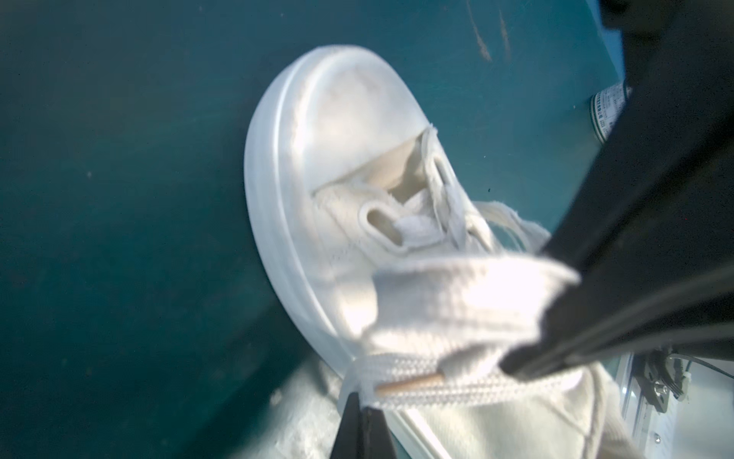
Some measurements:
What's the depth to the surface at (343, 57)?
Answer:
12.8cm
farther from camera: the surface at (288, 318) than the surface at (596, 116)? Yes or no?
Answer:
no
Between the surface at (366, 119) and the surface at (384, 420), which is further from where the shot was taken?
Answer:
the surface at (366, 119)
Give me the depth of the toe cap at pixel (349, 119).
Answer:
13.0cm
Report the depth value at the surface at (324, 172).
Answer:
11.9cm
For this image, determine the depth of the surface at (264, 271).
Answer:
11.9cm
